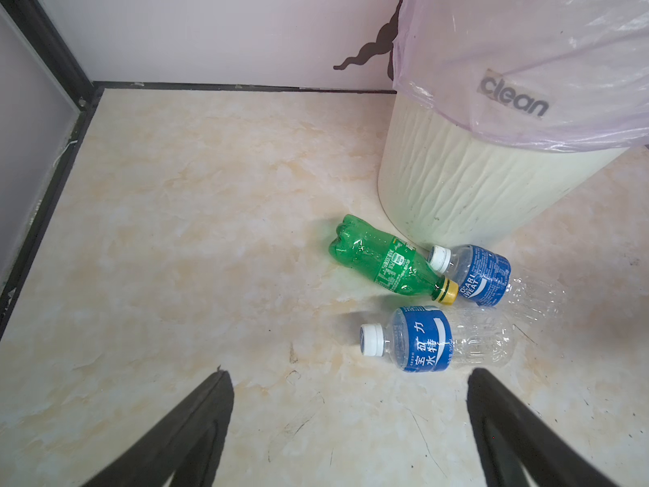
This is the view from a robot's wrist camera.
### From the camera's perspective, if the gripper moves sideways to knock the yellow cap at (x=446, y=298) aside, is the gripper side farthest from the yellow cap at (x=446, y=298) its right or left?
left

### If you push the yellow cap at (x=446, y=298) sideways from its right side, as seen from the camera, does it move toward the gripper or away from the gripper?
toward the gripper

